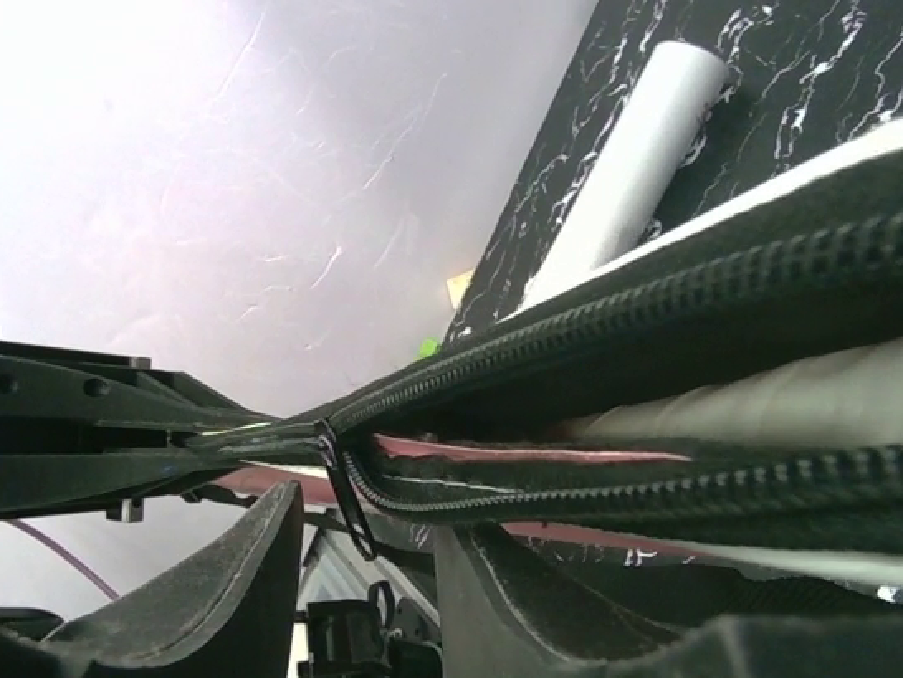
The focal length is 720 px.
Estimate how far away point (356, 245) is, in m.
0.838
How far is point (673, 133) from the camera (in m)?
0.589
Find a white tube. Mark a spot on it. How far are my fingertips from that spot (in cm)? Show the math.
Where the fingertips would meet: at (367, 500), depth ≈ 14.9 cm
White tube: at (682, 78), depth ≈ 57.5 cm
Forward = object depth - fingertip depth = 57.5 - 14.9 = 42.6 cm
Right of the fingertips ≈ 25.1 cm
Down from the fingertips ≈ -28.4 cm
Distance = sqrt(forward^2 + right^2 + down^2) = sqrt(42.6^2 + 25.1^2 + (-28.4)^2) = 57.0 cm
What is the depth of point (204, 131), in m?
0.737
